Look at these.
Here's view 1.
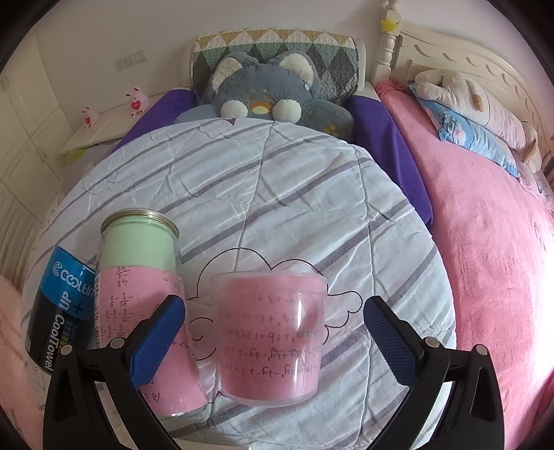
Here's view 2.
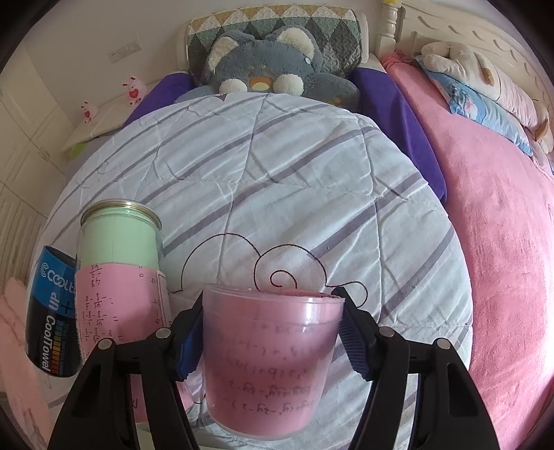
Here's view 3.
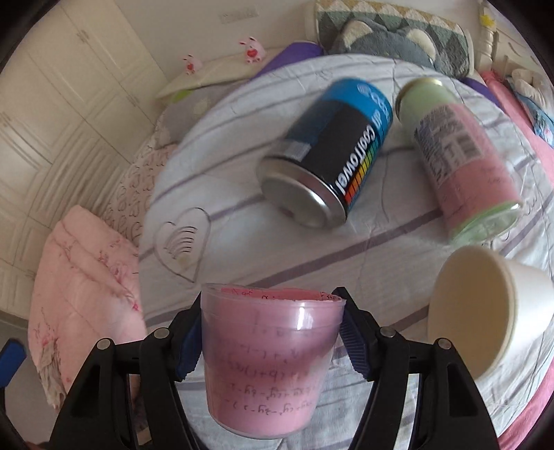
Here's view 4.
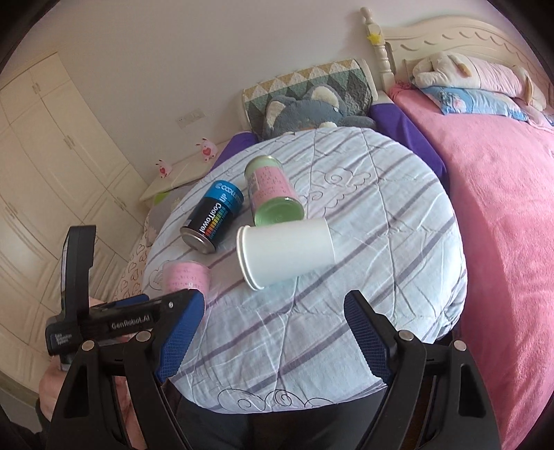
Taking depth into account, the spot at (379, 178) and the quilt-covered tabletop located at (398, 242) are 12.1 centimeters apart.
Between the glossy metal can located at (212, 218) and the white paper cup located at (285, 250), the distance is 15.1 centimeters.
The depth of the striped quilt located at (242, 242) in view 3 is 16.0 centimeters.
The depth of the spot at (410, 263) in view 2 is 12.9 centimeters.
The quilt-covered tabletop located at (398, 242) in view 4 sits 21.3 centimeters from the camera.
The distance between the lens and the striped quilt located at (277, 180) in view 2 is 16.5 centimeters.
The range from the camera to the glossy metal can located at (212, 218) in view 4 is 31.0 centimeters.
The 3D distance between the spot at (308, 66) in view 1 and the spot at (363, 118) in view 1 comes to 27.7 centimeters.
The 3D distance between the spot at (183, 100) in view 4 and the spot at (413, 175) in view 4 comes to 152.7 centimeters.
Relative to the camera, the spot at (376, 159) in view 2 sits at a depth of 16.7 centimeters.
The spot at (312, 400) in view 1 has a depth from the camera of 11.4 centimeters.
